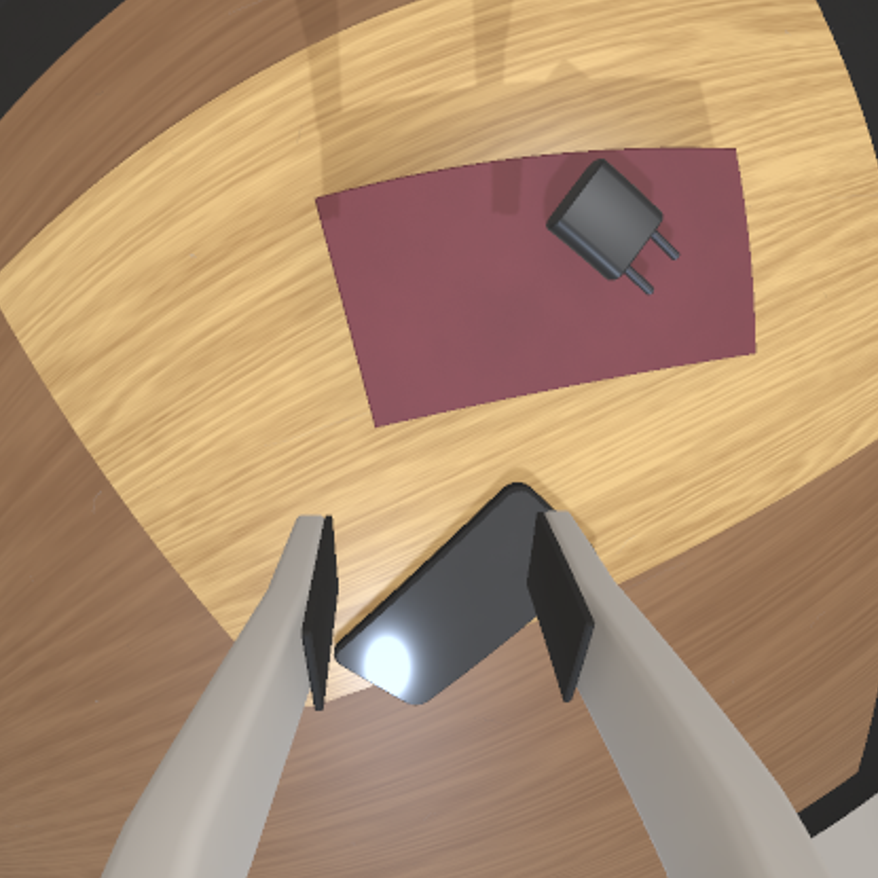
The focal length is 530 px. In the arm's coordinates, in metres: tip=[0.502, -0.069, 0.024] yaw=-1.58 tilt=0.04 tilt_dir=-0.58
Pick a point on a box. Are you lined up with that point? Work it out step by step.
Box: at (519, 295)
Spot straight below the gripper: (410, 415)
Offset right in the picture ≈ 0.040 m
Offset up in the picture ≈ 0.058 m
Picture right, in the arm's axes = (cos(yaw), sin(yaw)) = (cos(-1.58), sin(-1.58)) = (-0.009, -1.000)
Picture up, in the arm's axes = (-sin(yaw), cos(yaw)) = (1.000, -0.009)
Move = offset right × picture right + offset up × picture up = 0.040 × (-0.009, -1.000) + 0.058 × (1.000, -0.009) = (0.058, -0.041) m
New position = tip + move = (0.502, -0.069) + (0.058, -0.041) = (0.560, -0.110) m
Length of the move = √(0.058² + (-0.041)²) = 0.071 m
Lined up (within 0.02 m)? 0.071 ≥ 0.02, so no
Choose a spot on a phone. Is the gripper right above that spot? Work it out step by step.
Phone: at (451, 604)
Spot straight below the gripper: (410, 415)
Offset right in the picture ≈ 0.022 m
Offset up in the picture ≈ -0.105 m
Picture right, in the arm's axes = (cos(yaw), sin(yaw)) = (cos(-1.58), sin(-1.58)) = (-0.009, -1.000)
Picture up, in the arm's axes = (-sin(yaw), cos(yaw)) = (1.000, -0.009)
Move = offset right × picture right + offset up × picture up = 0.022 × (-0.009, -1.000) + (-0.105) × (1.000, -0.009) = (-0.105, -0.021) m
New position = tip + move = (0.502, -0.069) + (-0.105, -0.021) = (0.397, -0.090) m
Length of the move = √((-0.105)² + (-0.021)²) = 0.107 m
Lined up (within 0.02 m)? 0.107 ≥ 0.02, so no
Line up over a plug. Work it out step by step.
Plug: at (608, 223)
Spot straight below the gripper: (410, 415)
Offset right in the picture ≈ 0.071 m
Offset up in the picture ≈ 0.089 m
Picture right, in the arm's axes = (cos(yaw), sin(yaw)) = (cos(-1.58), sin(-1.58)) = (-0.009, -1.000)
Picture up, in the arm's axes = (-sin(yaw), cos(yaw)) = (1.000, -0.009)
Move = offset right × picture right + offset up × picture up = 0.071 × (-0.009, -1.000) + 0.089 × (1.000, -0.009) = (0.088, -0.072) m
New position = tip + move = (0.502, -0.069) + (0.088, -0.072) = (0.590, -0.141) m
Length of the move = √(0.088² + (-0.072)²) = 0.114 m
Already lined up (within 0.02 m)? 0.114 ≥ 0.02, so no
